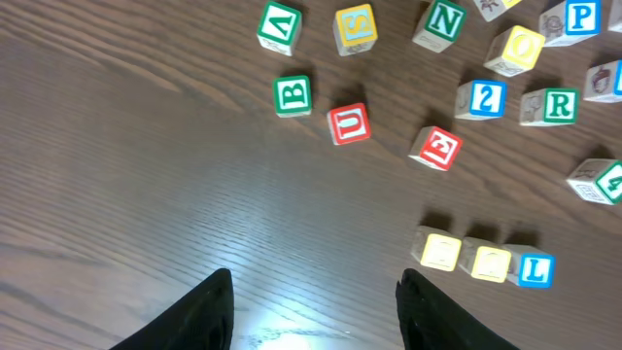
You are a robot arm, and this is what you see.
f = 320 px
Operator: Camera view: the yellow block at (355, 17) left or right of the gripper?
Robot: right
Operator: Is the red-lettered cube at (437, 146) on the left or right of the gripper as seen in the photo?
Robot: right
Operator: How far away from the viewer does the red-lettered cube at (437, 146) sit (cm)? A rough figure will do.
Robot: 27
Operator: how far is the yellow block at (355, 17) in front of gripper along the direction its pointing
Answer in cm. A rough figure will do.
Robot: 22
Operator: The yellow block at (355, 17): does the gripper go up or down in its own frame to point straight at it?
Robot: up
